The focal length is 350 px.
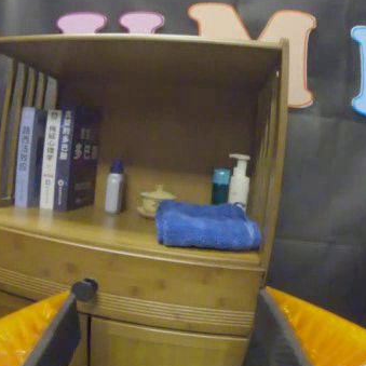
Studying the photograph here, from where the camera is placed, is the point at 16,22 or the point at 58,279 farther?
the point at 16,22

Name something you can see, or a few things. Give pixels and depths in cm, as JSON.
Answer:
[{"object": "countertop", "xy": [77, 222], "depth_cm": 67.2}, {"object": "wooden cabinet", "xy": [120, 247], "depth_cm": 54.7}, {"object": "dark knob", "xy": [84, 289], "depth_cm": 51.7}, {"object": "folded blue towel", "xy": [209, 226], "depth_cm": 57.4}, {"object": "white pump bottle", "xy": [240, 179], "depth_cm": 77.7}, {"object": "small white bottle", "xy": [114, 187], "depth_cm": 80.0}]

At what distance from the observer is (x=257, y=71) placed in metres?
0.664

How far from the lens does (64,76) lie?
0.839 m

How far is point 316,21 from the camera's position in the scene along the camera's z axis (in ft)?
2.804

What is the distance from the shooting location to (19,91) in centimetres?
71.1

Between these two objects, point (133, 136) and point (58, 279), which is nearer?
point (58, 279)

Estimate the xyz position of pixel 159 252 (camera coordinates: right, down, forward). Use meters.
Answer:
(-0.036, 0.124, 0.542)

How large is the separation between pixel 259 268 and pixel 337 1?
89.2cm

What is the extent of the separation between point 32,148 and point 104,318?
44.2 cm

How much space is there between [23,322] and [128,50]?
59.7cm

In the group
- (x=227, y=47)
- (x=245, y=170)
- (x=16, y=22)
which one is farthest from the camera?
(x=16, y=22)

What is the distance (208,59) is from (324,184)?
1.683 feet

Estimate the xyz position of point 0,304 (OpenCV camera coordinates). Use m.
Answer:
(-0.340, 0.268, 0.569)

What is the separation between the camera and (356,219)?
900 millimetres

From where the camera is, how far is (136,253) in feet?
1.774

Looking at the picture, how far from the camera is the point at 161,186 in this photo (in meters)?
0.811

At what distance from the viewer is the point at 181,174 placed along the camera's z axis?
2.908 feet
